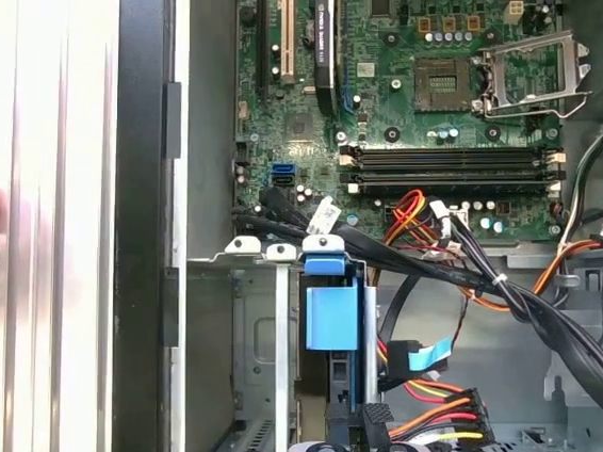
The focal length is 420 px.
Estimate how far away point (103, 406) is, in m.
0.345
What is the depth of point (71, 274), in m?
0.350
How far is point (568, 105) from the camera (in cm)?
29.5
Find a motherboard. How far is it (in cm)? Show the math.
Position in the image: (362, 111)
Edges: (238, 122), (559, 122)
Apparent span = 559 − 238 = 321 px
Actual span ≈ 24.3 cm
Distance = focal length × actual span ÷ apparent span = 420 × 24.3 ÷ 321 = 31.8 cm
